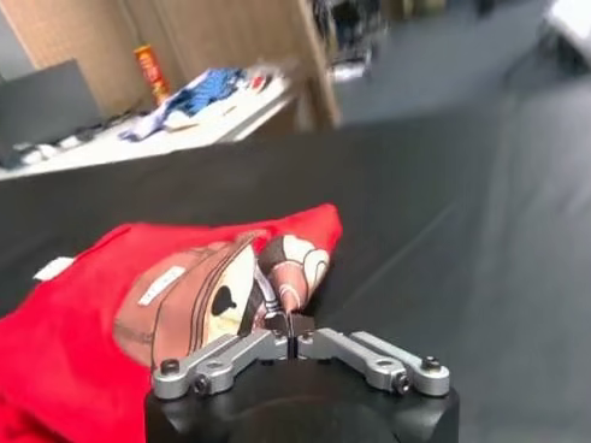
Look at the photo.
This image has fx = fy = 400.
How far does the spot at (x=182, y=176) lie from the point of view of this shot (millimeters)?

622

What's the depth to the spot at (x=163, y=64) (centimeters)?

153.9

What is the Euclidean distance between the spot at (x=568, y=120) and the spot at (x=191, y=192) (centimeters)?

43.0

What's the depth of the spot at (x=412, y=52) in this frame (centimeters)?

457.8

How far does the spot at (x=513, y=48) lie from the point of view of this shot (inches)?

137.3

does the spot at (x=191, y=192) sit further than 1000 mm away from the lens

no

